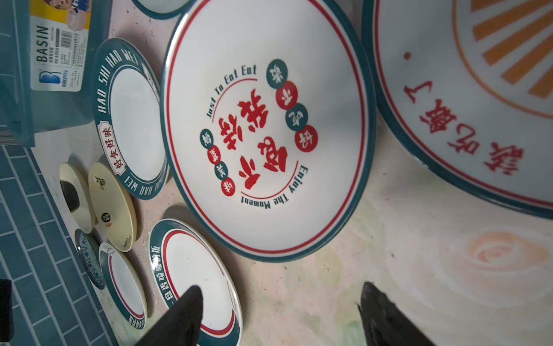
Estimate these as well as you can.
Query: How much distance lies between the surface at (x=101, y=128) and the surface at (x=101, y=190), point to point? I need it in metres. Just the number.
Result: 0.145
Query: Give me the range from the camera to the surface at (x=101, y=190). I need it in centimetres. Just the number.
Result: 39.2
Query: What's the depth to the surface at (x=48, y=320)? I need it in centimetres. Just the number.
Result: 57.0
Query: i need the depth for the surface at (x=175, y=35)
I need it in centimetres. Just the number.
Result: 18.2
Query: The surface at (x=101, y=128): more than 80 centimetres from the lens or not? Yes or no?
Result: no
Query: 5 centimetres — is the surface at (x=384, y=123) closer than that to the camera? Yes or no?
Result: no
